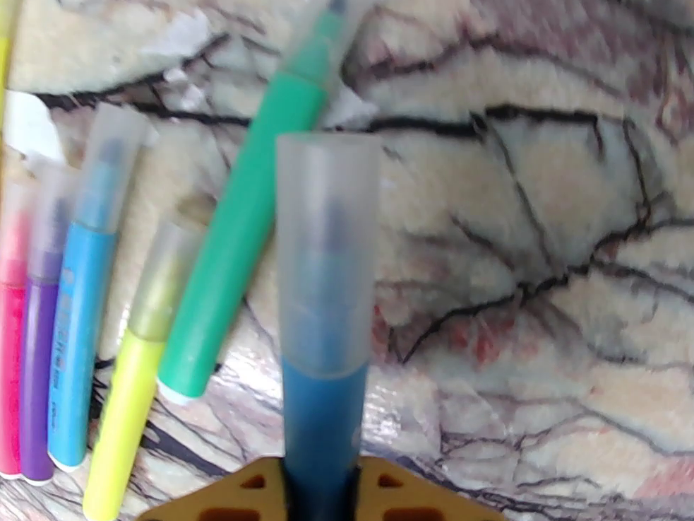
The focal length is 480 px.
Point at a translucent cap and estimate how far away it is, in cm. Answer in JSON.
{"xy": [326, 172], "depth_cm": 6.2}
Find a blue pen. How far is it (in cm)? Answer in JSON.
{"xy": [118, 129], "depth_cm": 12.5}
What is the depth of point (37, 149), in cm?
13.7
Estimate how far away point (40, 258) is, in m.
0.128
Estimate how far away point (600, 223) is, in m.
0.123
